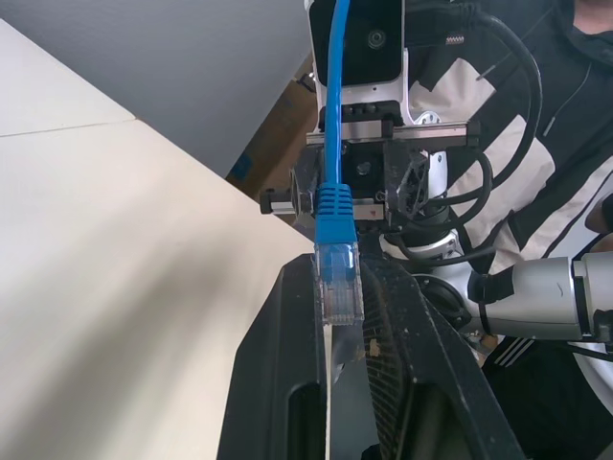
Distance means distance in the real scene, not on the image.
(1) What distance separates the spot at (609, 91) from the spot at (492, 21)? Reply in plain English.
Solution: The distance from the spot at (609, 91) to the spot at (492, 21) is 71.4 centimetres.
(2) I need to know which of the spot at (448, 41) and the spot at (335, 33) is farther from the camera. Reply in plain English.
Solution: Seen from the camera, of the spot at (448, 41) and the spot at (335, 33) the further one is the spot at (448, 41).
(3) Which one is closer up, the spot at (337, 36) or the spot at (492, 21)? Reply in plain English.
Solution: From the camera's viewpoint, the closer of the spot at (337, 36) and the spot at (492, 21) is the spot at (337, 36).
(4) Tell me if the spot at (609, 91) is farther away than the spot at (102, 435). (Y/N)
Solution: Y
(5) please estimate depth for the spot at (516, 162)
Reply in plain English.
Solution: The camera's distance to the spot at (516, 162) comes out to 24.2 centimetres.
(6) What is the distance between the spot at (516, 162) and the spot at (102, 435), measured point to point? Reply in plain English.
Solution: The 3D distance between the spot at (516, 162) and the spot at (102, 435) comes to 30.0 centimetres.
